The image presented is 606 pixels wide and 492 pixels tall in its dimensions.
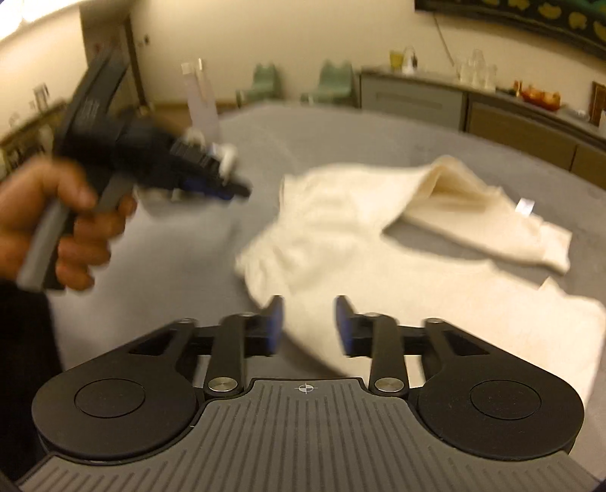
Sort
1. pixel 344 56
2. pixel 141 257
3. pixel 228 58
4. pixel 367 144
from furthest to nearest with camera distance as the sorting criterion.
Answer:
pixel 228 58, pixel 344 56, pixel 367 144, pixel 141 257

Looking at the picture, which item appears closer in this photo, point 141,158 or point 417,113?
point 141,158

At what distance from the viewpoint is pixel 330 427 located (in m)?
0.047

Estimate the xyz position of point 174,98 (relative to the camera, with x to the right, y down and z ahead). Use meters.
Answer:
(-2.064, -2.174, 3.517)

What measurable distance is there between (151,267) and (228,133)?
42.1cm

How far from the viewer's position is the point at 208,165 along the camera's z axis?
0.197 metres

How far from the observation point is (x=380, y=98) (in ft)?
4.589

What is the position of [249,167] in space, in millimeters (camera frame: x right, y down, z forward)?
(-94, -115, 422)

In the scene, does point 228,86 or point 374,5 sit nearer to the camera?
point 374,5

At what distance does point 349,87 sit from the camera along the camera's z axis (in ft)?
5.610

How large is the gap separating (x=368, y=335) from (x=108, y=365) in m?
0.080

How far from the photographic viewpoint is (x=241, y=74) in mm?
2409

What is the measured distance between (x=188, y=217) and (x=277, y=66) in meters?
2.319

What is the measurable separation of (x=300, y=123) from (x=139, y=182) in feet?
1.565

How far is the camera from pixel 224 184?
0.735 ft

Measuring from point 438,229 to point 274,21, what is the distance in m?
2.439

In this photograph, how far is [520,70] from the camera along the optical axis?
0.995 m

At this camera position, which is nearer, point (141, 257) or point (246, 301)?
point (246, 301)

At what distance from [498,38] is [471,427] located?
1.778 m

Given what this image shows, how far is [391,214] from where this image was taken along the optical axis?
26.4 cm

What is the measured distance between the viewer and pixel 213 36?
2.329 metres

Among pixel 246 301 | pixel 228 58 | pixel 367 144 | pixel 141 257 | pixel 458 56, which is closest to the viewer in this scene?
pixel 246 301

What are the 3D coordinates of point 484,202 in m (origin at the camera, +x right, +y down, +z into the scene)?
(0.200, -0.045, 0.280)
